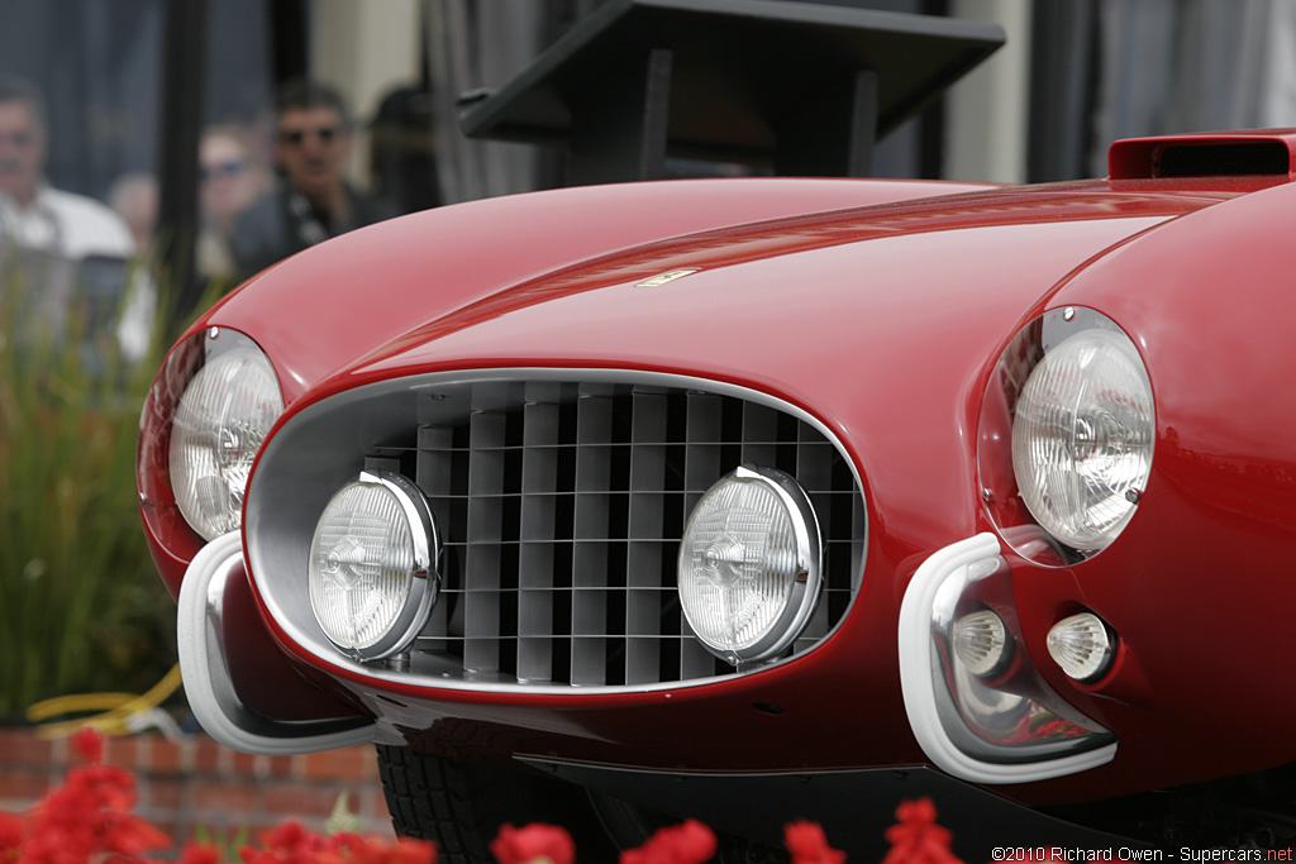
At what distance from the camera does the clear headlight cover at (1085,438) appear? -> 192.2 centimetres
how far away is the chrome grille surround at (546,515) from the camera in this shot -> 226.8 centimetres
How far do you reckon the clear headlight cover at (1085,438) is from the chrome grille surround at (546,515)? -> 56.7 centimetres
